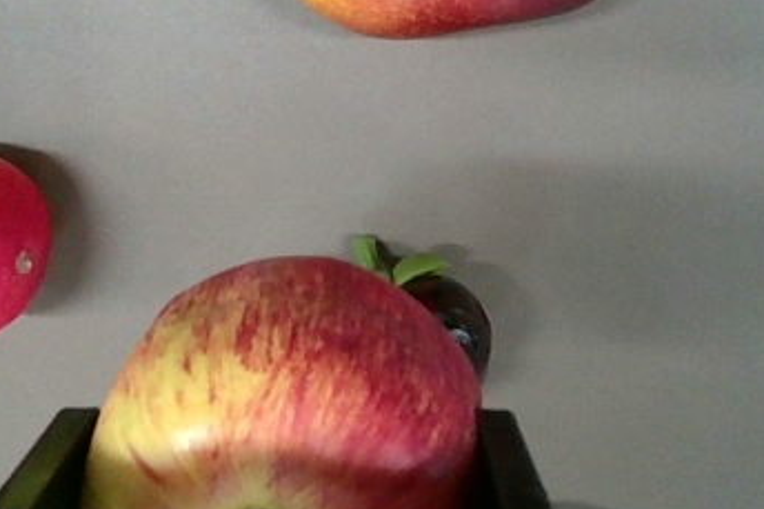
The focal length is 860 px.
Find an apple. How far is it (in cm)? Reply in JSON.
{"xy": [278, 474], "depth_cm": 12.8}
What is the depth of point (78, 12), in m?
0.35
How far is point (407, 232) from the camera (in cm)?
35.5
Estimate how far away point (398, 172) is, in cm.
35.1
